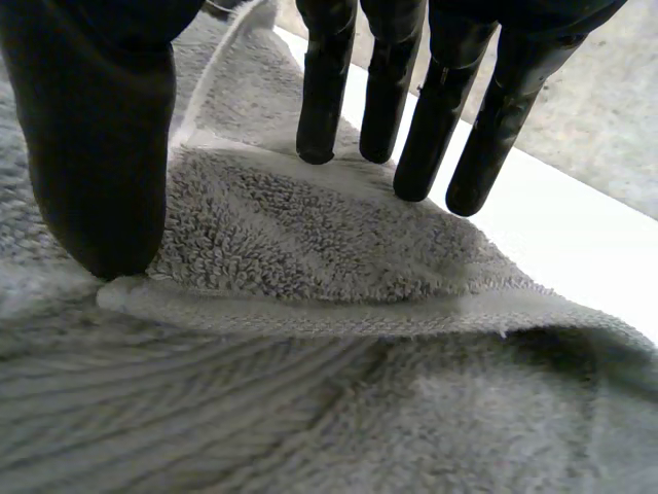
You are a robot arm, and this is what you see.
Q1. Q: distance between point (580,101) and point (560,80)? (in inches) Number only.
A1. 1.3

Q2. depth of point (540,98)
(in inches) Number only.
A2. 19.6

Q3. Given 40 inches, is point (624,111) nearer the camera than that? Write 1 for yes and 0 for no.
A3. 1

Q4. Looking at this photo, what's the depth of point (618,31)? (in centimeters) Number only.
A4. 44.4

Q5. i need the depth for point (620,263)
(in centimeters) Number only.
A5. 36.2

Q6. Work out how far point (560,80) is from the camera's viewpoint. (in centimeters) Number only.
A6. 48.2

